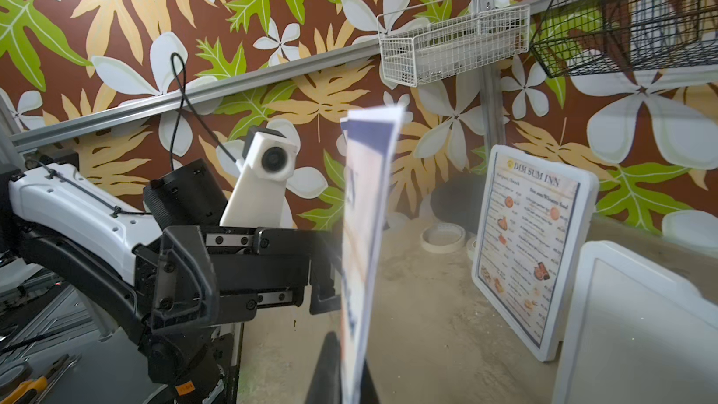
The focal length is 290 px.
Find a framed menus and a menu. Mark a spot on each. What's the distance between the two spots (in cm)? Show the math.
Framed menus: at (540, 195), depth: about 35.7 cm
Menu: at (525, 225), depth: about 38.0 cm
Gap in the image plane: about 3.7 cm
Depth gap = 38.0 - 35.7 = 2.3 cm
Total distance = sqrt(gap in the image plane^2 + depth gap^2) = sqrt(3.7^2 + 2.3^2) = 4.4 cm
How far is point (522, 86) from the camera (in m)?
0.702
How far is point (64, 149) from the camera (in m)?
0.573
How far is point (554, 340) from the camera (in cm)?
34.1
